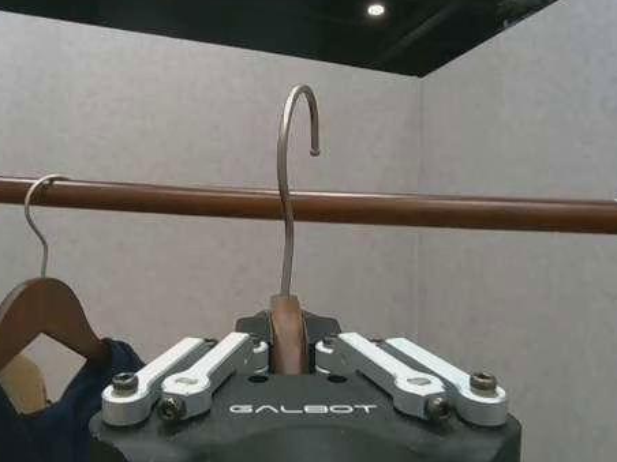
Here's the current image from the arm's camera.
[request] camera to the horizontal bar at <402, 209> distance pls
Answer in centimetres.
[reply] 38 centimetres
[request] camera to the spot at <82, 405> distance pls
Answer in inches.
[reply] 15 inches
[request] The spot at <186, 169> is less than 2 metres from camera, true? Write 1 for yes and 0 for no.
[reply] 1
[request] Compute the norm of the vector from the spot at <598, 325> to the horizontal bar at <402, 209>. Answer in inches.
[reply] 28 inches
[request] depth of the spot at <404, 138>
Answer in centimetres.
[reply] 137 centimetres
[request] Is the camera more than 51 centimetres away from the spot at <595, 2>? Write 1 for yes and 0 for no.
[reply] 1
